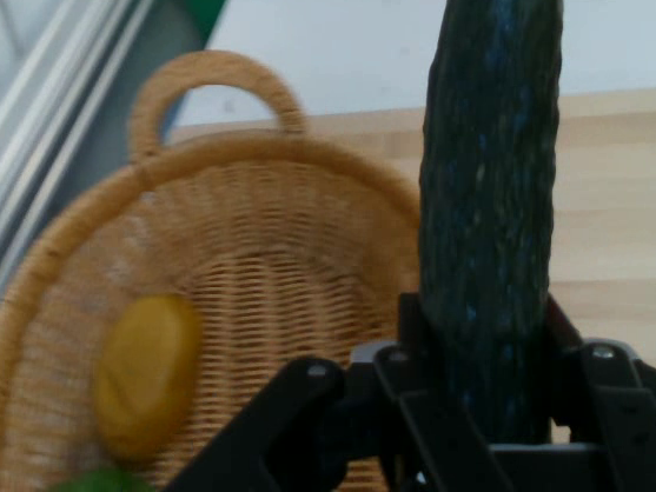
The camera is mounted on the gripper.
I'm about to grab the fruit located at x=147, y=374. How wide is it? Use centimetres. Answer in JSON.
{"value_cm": 5.4}
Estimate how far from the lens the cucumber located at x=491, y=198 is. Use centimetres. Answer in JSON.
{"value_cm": 15.0}
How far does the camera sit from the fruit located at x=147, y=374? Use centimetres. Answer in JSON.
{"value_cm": 37.4}
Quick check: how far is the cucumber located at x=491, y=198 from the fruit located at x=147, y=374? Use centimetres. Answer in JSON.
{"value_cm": 27.6}
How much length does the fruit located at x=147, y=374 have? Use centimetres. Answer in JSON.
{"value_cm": 8.8}
